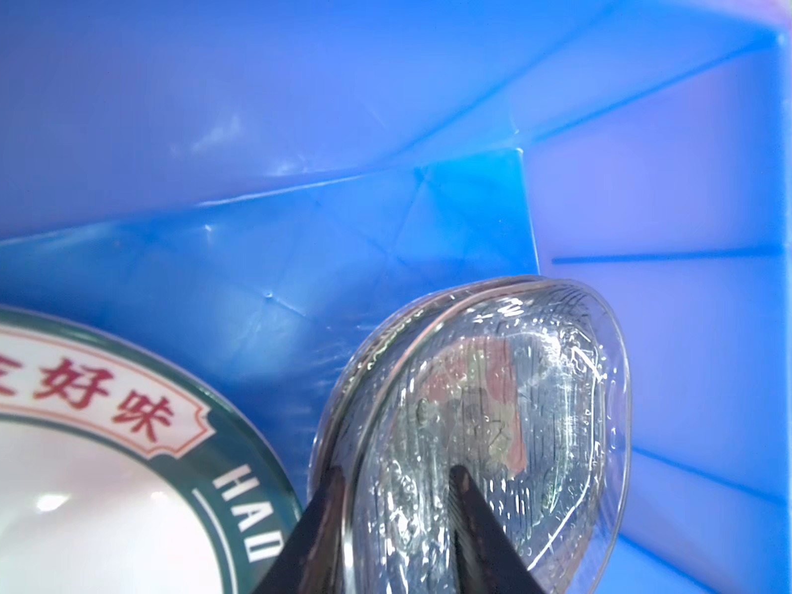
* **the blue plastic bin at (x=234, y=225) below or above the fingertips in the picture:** Above
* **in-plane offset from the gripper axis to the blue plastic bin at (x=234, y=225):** Left: 50 millimetres, up: 58 millimetres
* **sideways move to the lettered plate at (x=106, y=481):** Left: 71 millimetres
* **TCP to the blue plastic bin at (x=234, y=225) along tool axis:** 40 millimetres
